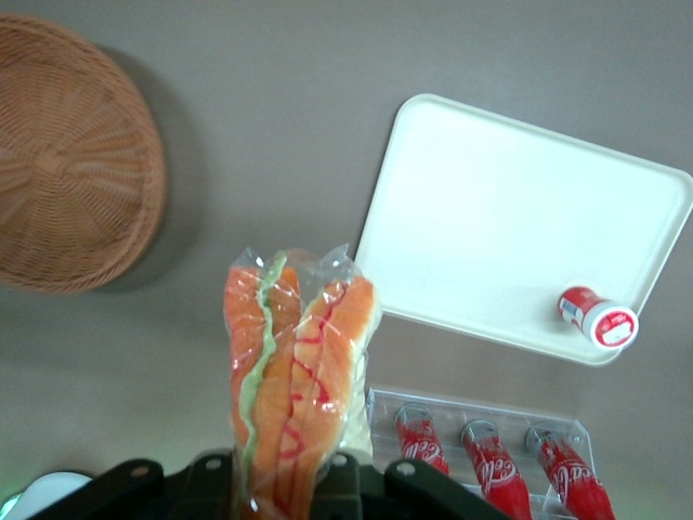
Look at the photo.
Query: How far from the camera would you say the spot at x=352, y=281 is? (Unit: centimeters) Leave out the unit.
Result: 16.1
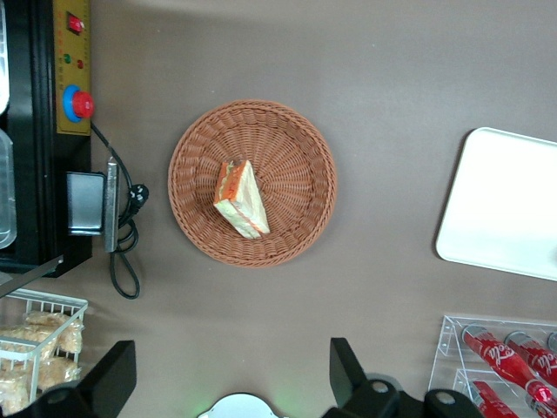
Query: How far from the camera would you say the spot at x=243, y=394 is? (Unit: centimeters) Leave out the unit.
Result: 70.9
